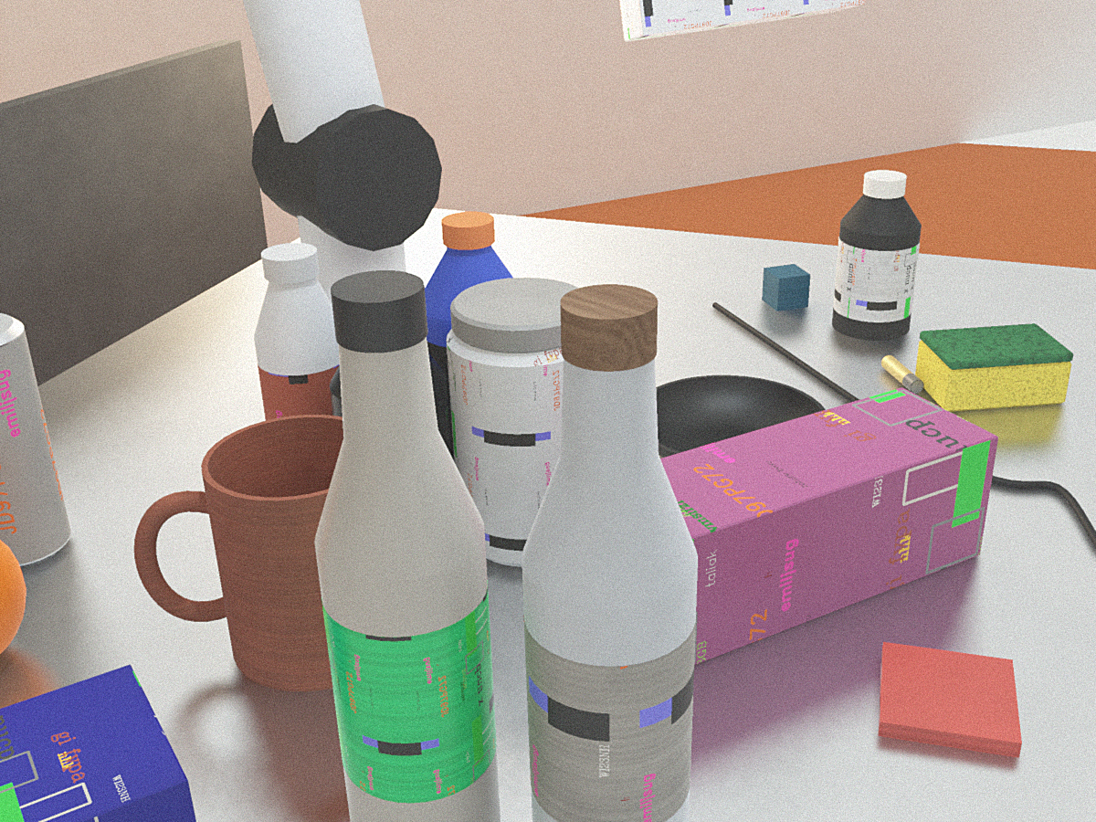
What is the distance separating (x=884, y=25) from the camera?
450.4 centimetres

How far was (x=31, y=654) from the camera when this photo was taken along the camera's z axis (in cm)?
59.9

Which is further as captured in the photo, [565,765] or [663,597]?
[565,765]

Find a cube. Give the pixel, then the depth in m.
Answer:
(785, 287), 0.975 m

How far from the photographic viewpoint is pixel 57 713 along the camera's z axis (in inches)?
20.36

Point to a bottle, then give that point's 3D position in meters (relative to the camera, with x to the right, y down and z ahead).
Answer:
[404,577], at (-0.048, 0.055, 0.405)

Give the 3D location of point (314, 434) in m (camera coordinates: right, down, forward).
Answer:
(-0.115, 0.011, 0.599)

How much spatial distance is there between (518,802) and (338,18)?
508 millimetres

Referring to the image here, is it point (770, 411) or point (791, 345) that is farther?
point (791, 345)

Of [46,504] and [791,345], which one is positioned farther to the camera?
[791,345]

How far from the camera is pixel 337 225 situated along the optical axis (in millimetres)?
807

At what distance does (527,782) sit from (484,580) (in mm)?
125

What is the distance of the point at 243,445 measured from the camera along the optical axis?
0.586 metres

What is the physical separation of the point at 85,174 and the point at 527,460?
2.173 feet

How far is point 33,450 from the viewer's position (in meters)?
0.648

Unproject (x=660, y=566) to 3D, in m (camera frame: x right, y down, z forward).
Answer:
(0.036, 0.050, 0.391)

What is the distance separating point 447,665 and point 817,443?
27.1 cm

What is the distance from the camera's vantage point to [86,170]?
3.577 feet

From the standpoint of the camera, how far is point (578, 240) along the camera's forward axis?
115.7 centimetres
